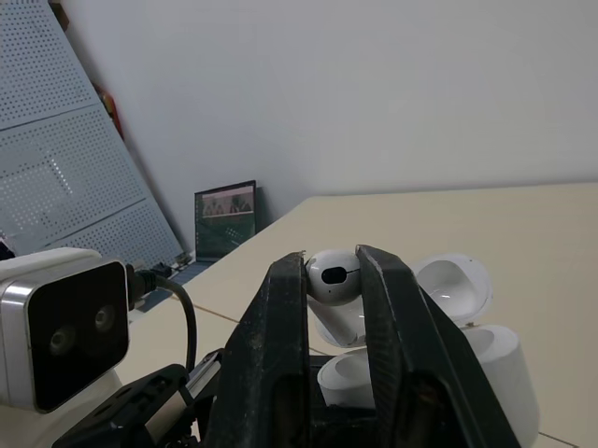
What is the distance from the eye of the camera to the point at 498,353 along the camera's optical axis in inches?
3.23

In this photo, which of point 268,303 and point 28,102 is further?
point 28,102

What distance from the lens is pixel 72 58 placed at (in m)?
1.20

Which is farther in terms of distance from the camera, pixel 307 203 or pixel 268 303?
pixel 307 203

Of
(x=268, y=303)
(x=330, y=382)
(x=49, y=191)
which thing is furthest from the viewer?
(x=49, y=191)

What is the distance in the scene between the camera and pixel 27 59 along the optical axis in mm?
1122

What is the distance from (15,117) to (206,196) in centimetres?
63.5

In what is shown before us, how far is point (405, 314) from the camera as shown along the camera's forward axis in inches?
2.65

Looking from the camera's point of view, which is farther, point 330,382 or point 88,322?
point 88,322

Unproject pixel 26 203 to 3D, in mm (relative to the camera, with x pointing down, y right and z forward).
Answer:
(-74, -868, 1146)

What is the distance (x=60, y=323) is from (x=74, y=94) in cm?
137.2

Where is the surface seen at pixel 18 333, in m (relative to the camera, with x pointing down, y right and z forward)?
(0.031, -0.081, 0.104)

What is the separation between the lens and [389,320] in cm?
6.9

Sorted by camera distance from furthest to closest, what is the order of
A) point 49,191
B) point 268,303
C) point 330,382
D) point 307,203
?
point 49,191
point 307,203
point 330,382
point 268,303

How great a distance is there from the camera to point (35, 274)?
11.4 centimetres

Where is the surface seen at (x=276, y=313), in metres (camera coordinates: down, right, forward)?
(0.017, -0.005, 0.070)

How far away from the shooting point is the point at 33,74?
3.717 ft

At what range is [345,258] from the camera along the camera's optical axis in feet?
0.32

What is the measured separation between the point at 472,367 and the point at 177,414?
4.15 inches

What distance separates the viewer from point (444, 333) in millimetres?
65

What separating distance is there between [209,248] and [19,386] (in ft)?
3.44
